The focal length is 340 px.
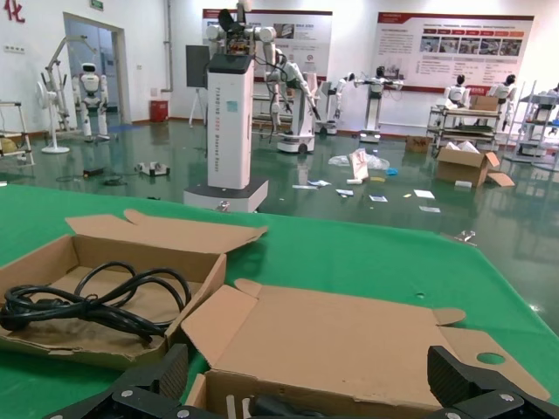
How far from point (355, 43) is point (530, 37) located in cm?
285.0

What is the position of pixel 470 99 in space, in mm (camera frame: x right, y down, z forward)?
(3061, -1808, 5495)

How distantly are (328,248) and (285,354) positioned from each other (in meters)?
0.348

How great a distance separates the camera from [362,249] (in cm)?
66.2

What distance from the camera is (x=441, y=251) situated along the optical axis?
26.45 inches

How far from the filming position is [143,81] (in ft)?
21.535

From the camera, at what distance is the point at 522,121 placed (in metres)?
5.435

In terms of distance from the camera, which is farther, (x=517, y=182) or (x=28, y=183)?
(x=517, y=182)

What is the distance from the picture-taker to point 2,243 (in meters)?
0.595

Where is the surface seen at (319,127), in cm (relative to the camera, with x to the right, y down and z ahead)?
(72.8, -160.9, 659.3)

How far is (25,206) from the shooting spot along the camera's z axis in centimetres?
76.3

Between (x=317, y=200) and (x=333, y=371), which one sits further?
(x=317, y=200)

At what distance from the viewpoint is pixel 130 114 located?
6.436 metres

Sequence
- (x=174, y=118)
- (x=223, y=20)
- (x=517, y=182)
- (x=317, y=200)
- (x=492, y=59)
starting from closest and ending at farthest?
(x=223, y=20)
(x=317, y=200)
(x=517, y=182)
(x=492, y=59)
(x=174, y=118)

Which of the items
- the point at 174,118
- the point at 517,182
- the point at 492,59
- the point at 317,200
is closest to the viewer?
the point at 317,200

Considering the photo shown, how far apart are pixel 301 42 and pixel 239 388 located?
22.240 ft

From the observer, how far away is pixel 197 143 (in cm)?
594.2

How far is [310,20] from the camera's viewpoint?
20.011 feet

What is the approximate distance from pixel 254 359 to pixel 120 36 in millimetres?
7156

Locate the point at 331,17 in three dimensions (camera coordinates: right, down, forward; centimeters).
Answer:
(89.0, -344.6, 604.1)

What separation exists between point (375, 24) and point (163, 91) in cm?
426.8

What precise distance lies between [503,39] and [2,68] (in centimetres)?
759.0

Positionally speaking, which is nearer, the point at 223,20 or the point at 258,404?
the point at 258,404
